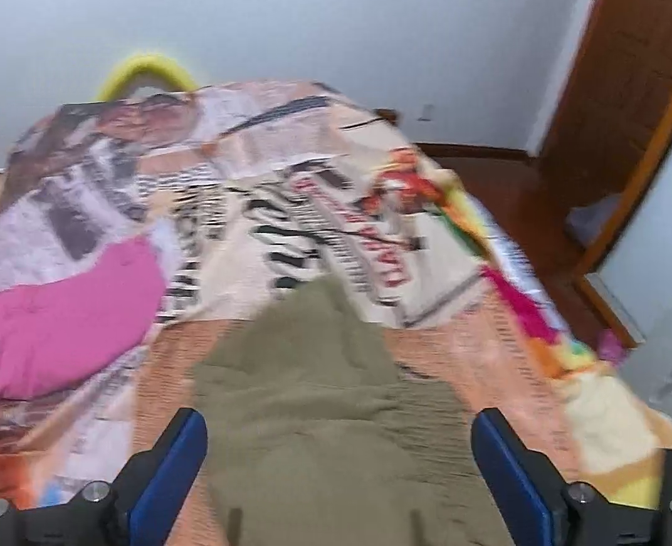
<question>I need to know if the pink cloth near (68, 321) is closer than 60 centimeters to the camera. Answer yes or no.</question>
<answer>yes</answer>
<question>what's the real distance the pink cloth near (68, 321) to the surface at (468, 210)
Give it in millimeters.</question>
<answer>580 millimeters</answer>
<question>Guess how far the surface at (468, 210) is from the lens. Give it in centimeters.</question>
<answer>57.6 centimeters</answer>
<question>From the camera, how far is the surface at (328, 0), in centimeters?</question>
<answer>122.7 centimeters</answer>
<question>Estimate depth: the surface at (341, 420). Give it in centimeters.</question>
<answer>24.9 centimeters</answer>
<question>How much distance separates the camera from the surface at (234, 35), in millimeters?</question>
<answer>1208 millimeters</answer>
